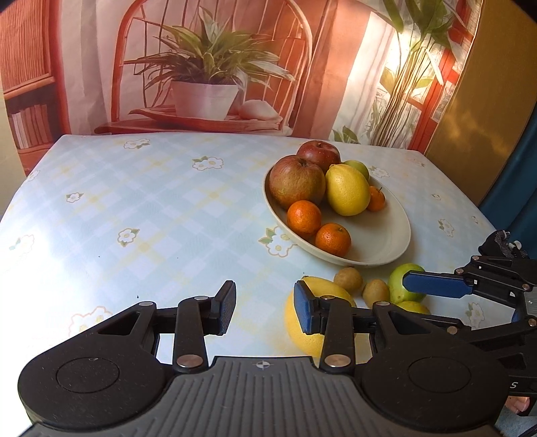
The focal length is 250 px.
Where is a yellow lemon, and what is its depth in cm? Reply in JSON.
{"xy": [347, 187], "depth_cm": 26.7}
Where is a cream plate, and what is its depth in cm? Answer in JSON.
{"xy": [381, 234], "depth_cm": 29.4}
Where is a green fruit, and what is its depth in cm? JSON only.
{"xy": [396, 287], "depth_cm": 20.9}
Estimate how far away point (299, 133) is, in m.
0.584
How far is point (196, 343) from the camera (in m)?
0.067
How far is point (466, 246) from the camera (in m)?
0.324
